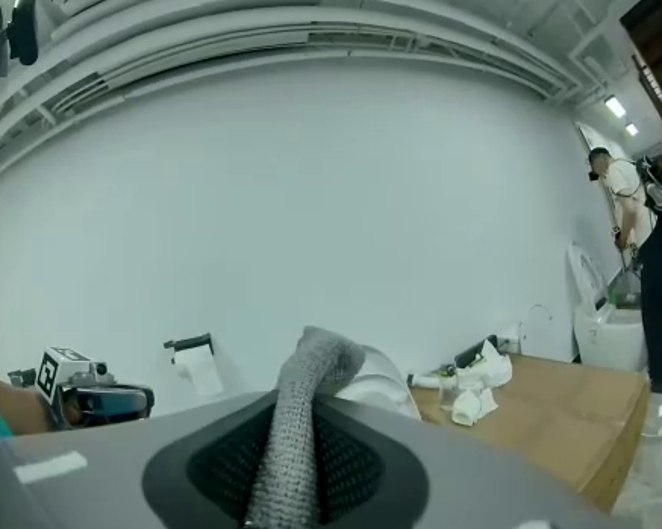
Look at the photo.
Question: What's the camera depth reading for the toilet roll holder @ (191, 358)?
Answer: 68.8 cm.

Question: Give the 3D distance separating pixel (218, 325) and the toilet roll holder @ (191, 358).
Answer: 17.4 cm.

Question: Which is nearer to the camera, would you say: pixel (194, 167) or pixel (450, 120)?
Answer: Pixel (194, 167).

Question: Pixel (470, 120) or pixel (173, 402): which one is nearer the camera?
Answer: Pixel (173, 402).

